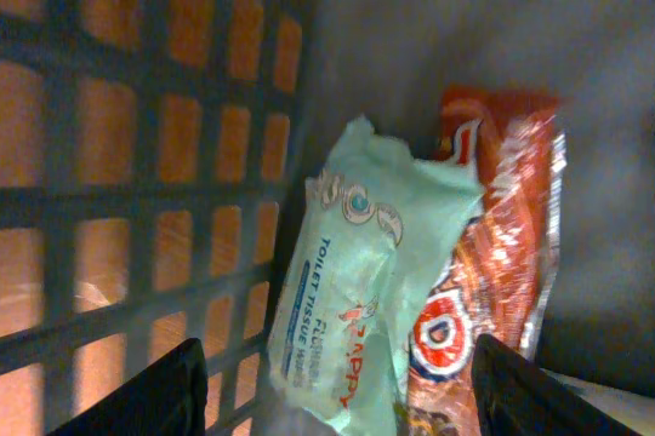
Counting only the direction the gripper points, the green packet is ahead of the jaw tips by 0.058 m.
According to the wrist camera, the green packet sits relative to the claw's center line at 0.015 m up.
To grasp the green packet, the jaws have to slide right.
